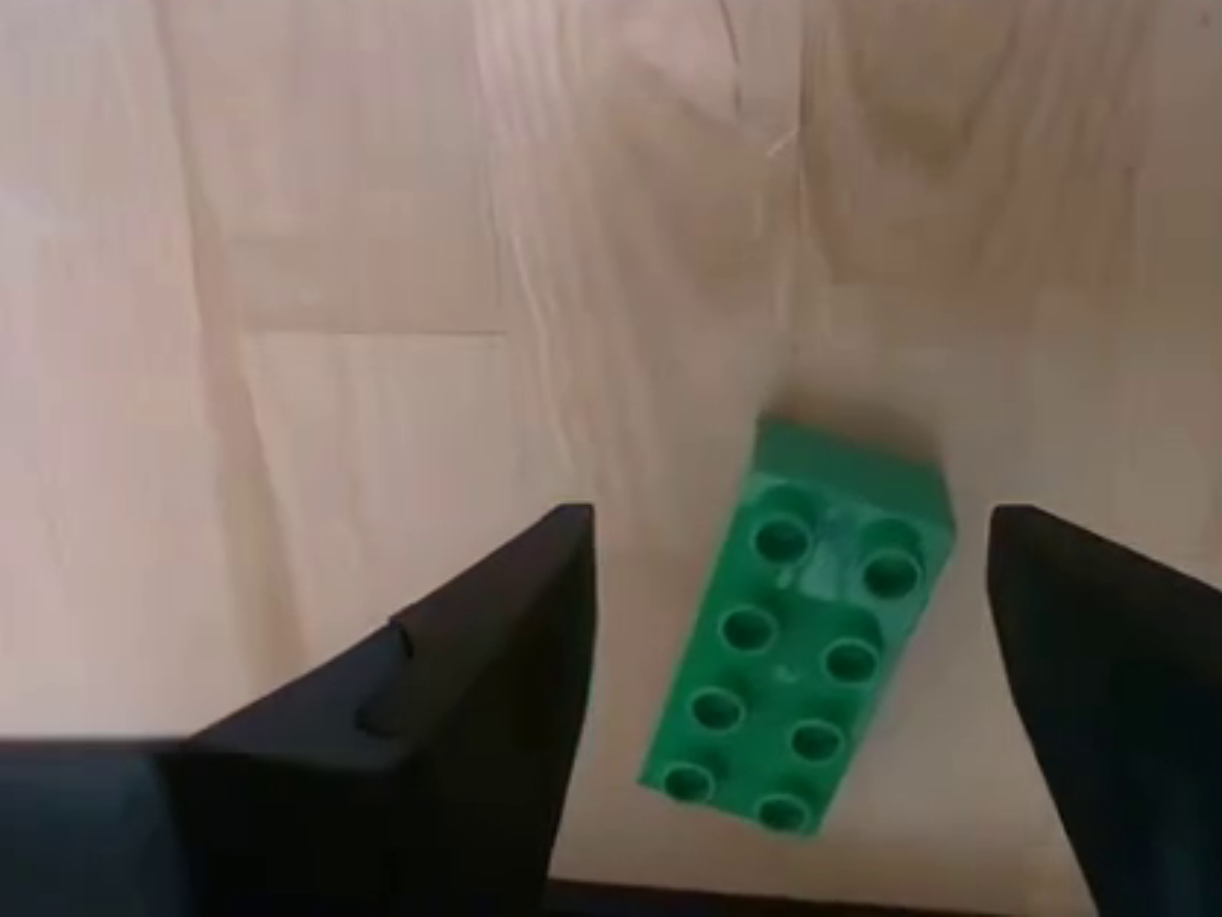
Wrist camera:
**Question:** Measure the width of the green block from the image. [centimetres] Digits only.
**Answer:** 2.9

**Question:** What depth does the camera see the green block at, in centimetres? Digits only.
**Answer:** 13.4

